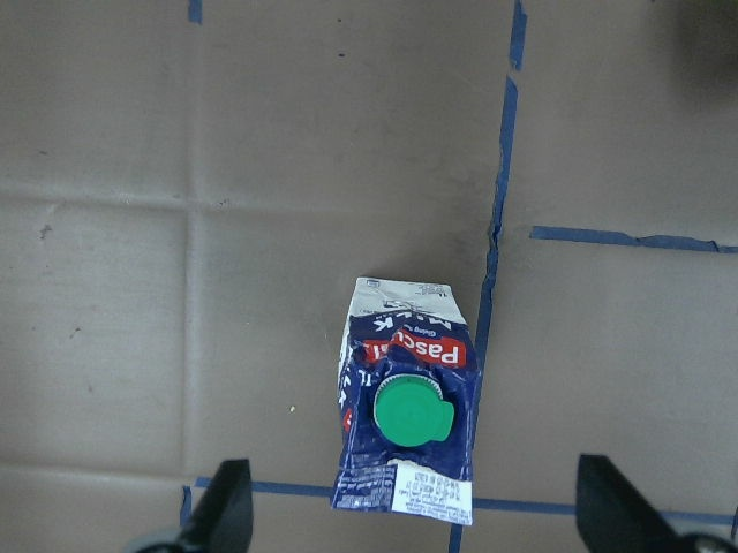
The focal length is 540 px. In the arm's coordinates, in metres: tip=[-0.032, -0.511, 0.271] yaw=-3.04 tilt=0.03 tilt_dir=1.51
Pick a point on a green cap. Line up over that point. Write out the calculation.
Green cap: pixel (413, 415)
Where the gripper would land: (400, 382)
Error right in the image ≈ 0.005 m
Error up in the image ≈ -0.016 m
Image right, in the arm's axes = (cos(yaw), sin(yaw)) = (cos(-3.04), sin(-3.04)) = (-0.995, -0.101)
Image up, in the arm's axes = (-sin(yaw), cos(yaw)) = (0.101, -0.995)
Move = error right × image right + error up × image up = 0.005 × (-0.995, -0.101) + (-0.016) × (0.101, -0.995) = (-0.007, 0.015) m
Target = tip + move = (-0.032, -0.511) + (-0.007, 0.015) = (-0.039, -0.496) m
Length of the move = √((-0.007)² + 0.015²) = 0.017 m
Lined up before the move (within 0.02 m)? 0.017 < 0.02, so yes
